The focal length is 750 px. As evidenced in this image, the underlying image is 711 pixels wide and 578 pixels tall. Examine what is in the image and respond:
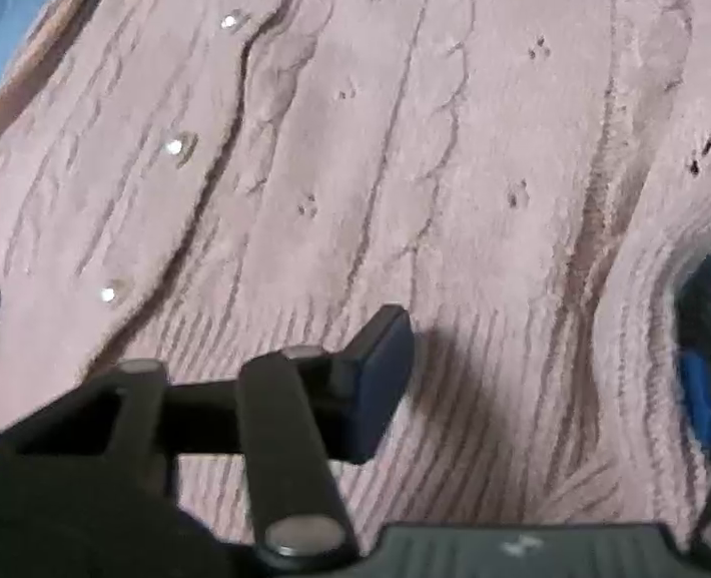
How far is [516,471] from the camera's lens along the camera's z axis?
14.0 centimetres

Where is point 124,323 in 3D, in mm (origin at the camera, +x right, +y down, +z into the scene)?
(-71, 12, 222)

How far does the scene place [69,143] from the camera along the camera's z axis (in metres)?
0.33

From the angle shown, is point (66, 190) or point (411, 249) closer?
point (411, 249)

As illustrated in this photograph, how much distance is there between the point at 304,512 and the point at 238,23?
0.26 metres

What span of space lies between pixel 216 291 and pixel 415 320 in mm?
75

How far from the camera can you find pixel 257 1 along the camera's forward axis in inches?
11.60

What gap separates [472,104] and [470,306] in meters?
0.07

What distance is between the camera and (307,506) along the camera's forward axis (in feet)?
0.23

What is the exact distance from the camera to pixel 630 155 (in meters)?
0.16

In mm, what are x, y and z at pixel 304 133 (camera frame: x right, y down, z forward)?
(-17, -48, 233)

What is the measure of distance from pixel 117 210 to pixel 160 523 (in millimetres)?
225

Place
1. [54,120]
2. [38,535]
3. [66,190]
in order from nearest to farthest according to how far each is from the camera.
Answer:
[38,535], [66,190], [54,120]

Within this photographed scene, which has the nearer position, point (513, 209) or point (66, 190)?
point (513, 209)

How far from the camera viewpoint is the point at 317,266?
0.669 feet

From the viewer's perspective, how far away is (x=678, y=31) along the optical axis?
171mm

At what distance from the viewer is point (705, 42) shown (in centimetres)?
15.8

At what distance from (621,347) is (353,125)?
12.5 centimetres

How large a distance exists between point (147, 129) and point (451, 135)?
0.481 ft

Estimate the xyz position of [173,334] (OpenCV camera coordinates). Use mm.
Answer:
(-53, 14, 213)

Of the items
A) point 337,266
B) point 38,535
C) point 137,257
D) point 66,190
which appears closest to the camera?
point 38,535

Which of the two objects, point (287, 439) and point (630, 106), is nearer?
point (287, 439)

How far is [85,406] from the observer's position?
0.09m
